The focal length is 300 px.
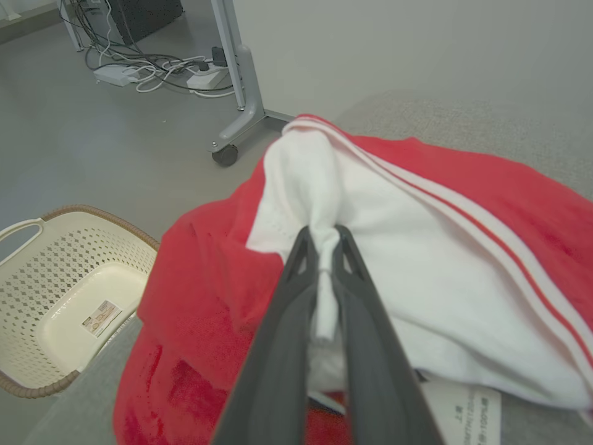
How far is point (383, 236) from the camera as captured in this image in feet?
0.356

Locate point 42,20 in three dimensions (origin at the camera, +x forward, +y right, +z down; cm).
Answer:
(184.3, -151.1, -120.2)

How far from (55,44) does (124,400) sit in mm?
2223

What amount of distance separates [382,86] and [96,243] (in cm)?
63.8

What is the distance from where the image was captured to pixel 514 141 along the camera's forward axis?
213mm

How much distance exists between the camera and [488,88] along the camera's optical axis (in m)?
0.484

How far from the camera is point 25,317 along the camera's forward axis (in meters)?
0.551

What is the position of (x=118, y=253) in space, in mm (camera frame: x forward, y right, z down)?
(612, -334, 58)

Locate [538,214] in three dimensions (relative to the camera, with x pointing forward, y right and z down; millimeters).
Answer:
(108, 96, -3)

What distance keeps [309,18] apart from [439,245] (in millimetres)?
645

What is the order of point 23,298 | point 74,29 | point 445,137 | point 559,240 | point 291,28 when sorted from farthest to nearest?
point 74,29 > point 291,28 > point 23,298 > point 445,137 > point 559,240

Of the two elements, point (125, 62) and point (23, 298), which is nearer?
point (23, 298)

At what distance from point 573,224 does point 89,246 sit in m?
0.703

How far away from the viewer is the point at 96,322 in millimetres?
577

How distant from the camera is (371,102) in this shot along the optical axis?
0.308 m

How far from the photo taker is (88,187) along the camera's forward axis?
854mm

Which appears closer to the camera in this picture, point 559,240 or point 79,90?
point 559,240

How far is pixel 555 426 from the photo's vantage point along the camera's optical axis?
0.098 m

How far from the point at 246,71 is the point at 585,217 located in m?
0.818

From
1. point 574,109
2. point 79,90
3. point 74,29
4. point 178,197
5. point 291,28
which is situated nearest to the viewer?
point 574,109

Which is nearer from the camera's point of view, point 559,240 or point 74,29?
point 559,240

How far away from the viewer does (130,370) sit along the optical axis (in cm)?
14.3

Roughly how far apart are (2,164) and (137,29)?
2.978 ft
